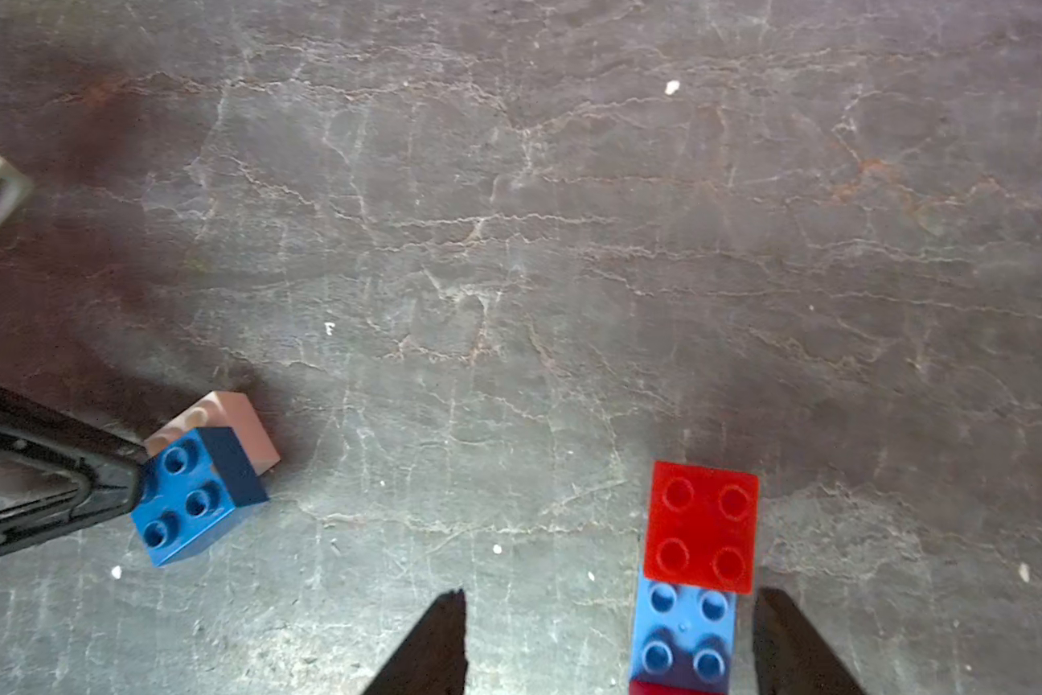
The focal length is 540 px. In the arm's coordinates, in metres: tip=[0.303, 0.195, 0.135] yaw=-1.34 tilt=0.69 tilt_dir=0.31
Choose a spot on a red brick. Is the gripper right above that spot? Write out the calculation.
Red brick: at (699, 526)
Spot straight below the gripper: (623, 532)
Offset right in the image ≈ 0.024 m
Offset up in the image ≈ 0.009 m
Image right, in the arm's axes = (cos(yaw), sin(yaw)) = (cos(-1.34), sin(-1.34)) = (0.229, -0.973)
Image up, in the arm's axes = (-sin(yaw), cos(yaw)) = (0.973, 0.229)
Move = offset right × image right + offset up × image up = 0.024 × (0.229, -0.973) + 0.009 × (0.973, 0.229) = (0.014, -0.021) m
Goal = tip + move = (0.303, 0.195) + (0.014, -0.021) = (0.317, 0.174) m
Distance to move = √(0.014² + (-0.021)²) = 0.025 m
Lined up (within 0.02 m)? 0.025 ≥ 0.02, so no
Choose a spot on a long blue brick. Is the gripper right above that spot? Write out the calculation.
Long blue brick: at (683, 637)
Spot straight below the gripper: (623, 532)
Offset right in the image ≈ 0.020 m
Offset up in the image ≈ -0.024 m
Image right, in the arm's axes = (cos(yaw), sin(yaw)) = (cos(-1.34), sin(-1.34)) = (0.229, -0.973)
Image up, in the arm's axes = (-sin(yaw), cos(yaw)) = (0.973, 0.229)
Move = offset right × image right + offset up × image up = 0.020 × (0.229, -0.973) + (-0.024) × (0.973, 0.229) = (-0.019, -0.025) m
Goal = tip + move = (0.303, 0.195) + (-0.019, -0.025) = (0.284, 0.170) m
Distance to move = √((-0.019)² + (-0.025)²) = 0.031 m
Lined up (within 0.02 m)? 0.031 ≥ 0.02, so no
